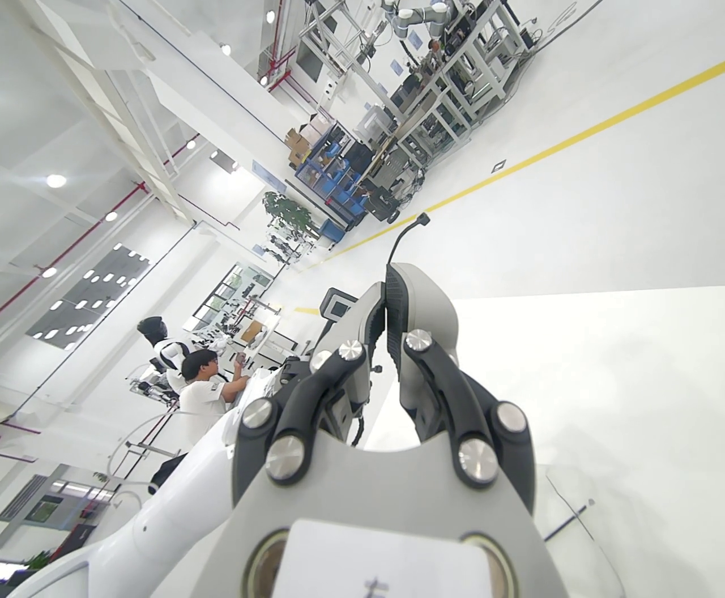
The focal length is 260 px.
How far from the point at (649, 57) is the point at (559, 424)? Use metres.
Answer:
2.63 m
Distance of the point at (536, 539) relative to the point at (295, 209)? Use metres.
Answer:
6.09 m
How far is the point at (90, 144) from the point at (277, 26)? Use metres.
Answer:
4.32 m
Camera-to-point at (565, 350) range? Use metres.
Answer:
0.37 m
How far off is the point at (295, 209) from whoever took this picture? Use metres.
Answer:
5.58 m
Camera-to-point at (649, 57) range? Use metres.
Answer:
1.66 m
